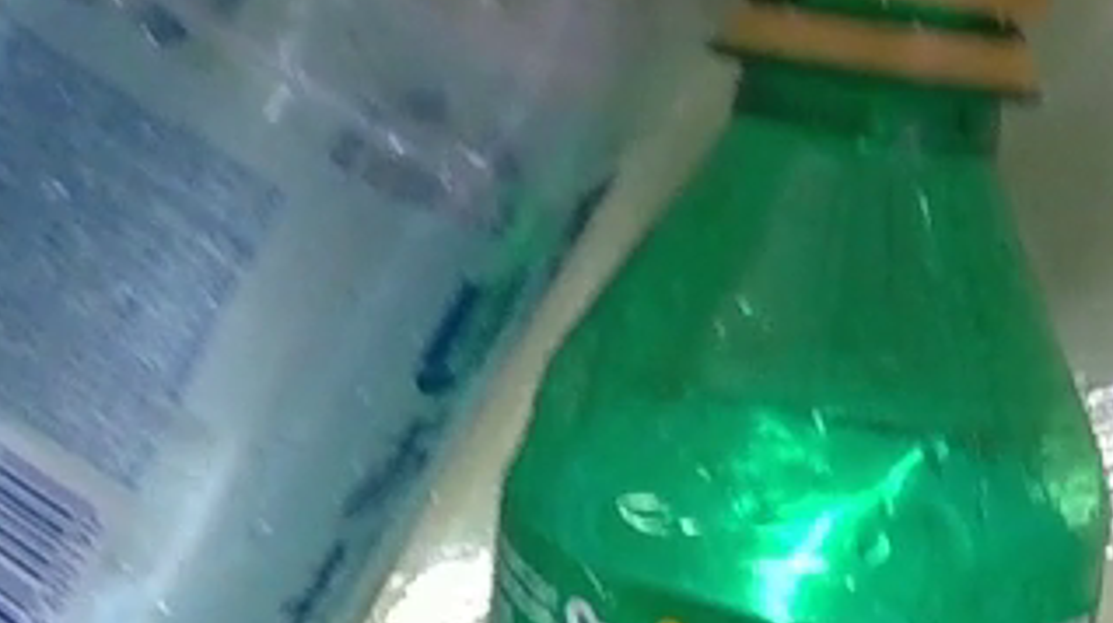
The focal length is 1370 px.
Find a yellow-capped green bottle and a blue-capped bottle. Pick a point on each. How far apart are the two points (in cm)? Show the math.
Yellow-capped green bottle: pixel (803, 537), depth ~ 11.3 cm
Blue-capped bottle: pixel (327, 40), depth ~ 11.9 cm
Difference in the image plane ~ 5.9 cm
Depth difference = 11.9 - 11.3 = 0.6 cm
Straight-line distance = sqrt(difference in the image plane**2 + depth difference**2) = sqrt(5.9**2 + 0.6**2) = 5.9 cm
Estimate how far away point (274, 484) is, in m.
0.13
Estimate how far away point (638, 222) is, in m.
0.17
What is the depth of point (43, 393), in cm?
12.5
